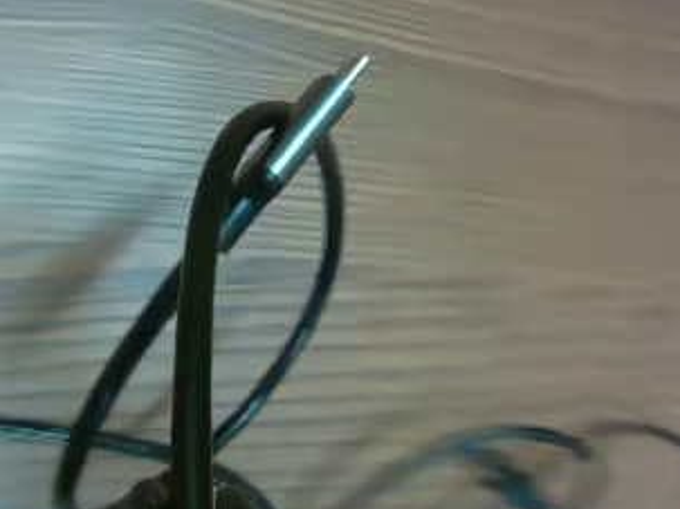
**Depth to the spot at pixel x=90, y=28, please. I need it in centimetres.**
Around 27.1 centimetres.

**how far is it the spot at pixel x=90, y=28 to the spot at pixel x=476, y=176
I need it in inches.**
6.9 inches

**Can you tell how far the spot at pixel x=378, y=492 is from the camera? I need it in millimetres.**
The camera is 311 millimetres from the spot at pixel x=378, y=492.

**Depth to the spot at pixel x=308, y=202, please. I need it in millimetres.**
Maybe 303 millimetres.

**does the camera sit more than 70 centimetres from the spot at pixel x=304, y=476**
no

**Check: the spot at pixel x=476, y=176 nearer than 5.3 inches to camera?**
no

